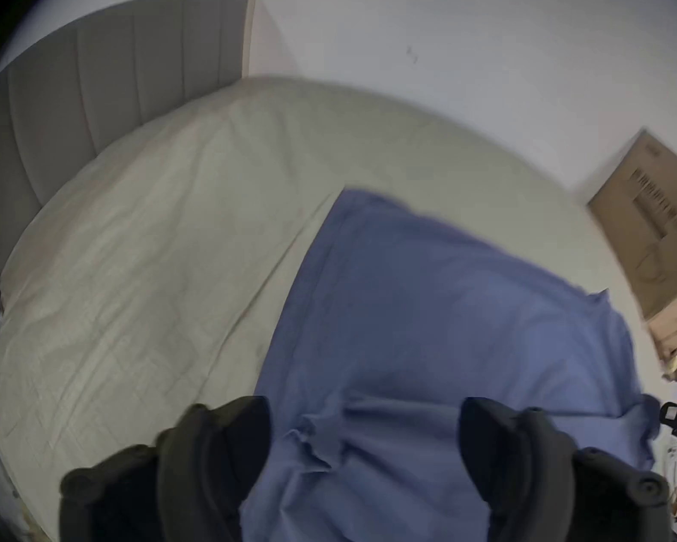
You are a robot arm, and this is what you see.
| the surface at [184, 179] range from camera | 26.4 cm |
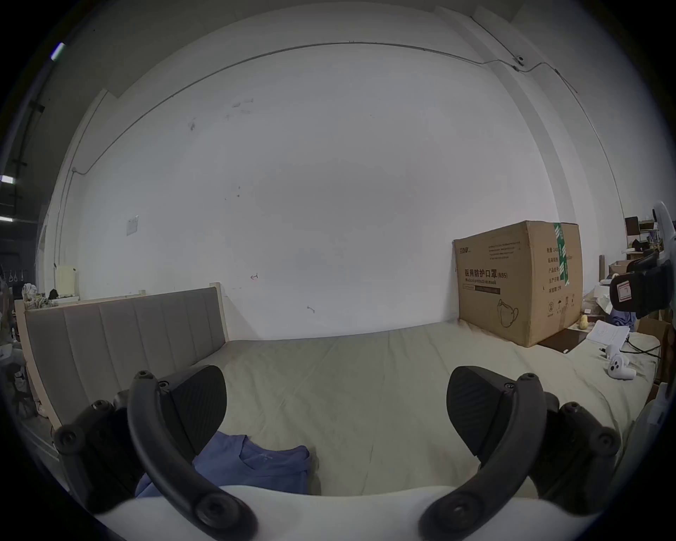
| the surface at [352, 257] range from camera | 115.1 cm |
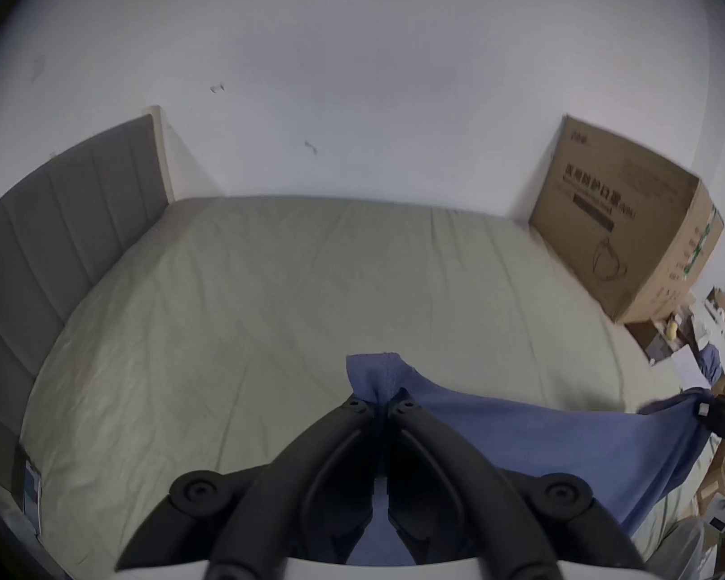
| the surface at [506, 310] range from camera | 50.9 cm |
